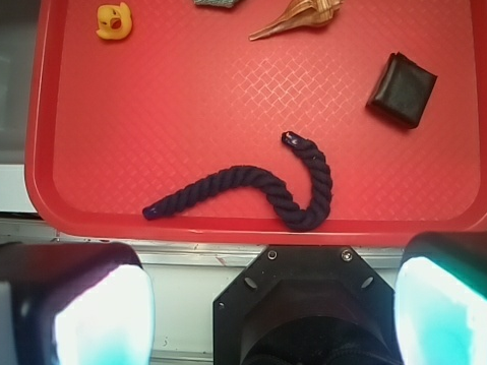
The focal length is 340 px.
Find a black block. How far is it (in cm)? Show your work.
Pixel: (403, 89)
Edge pixels: (390, 118), (416, 64)
Size in the image = √((416 − 390)² + (118 − 64)²) = 60 px
Actual size ≈ 5.1 cm
Distance from the camera = focal length × actual size / size in the image = 340 × 5.1 / 60 = 28.9 cm
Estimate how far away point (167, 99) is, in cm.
29.7
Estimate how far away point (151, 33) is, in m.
0.303
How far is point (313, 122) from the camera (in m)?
0.290
